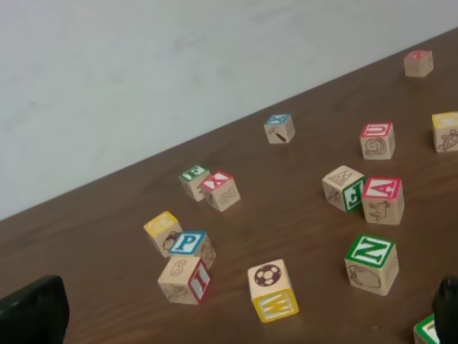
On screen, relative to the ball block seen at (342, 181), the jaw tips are lower.
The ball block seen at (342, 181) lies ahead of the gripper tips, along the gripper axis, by 244 mm.
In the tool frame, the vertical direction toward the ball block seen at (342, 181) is down.
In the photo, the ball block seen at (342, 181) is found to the right of the gripper.
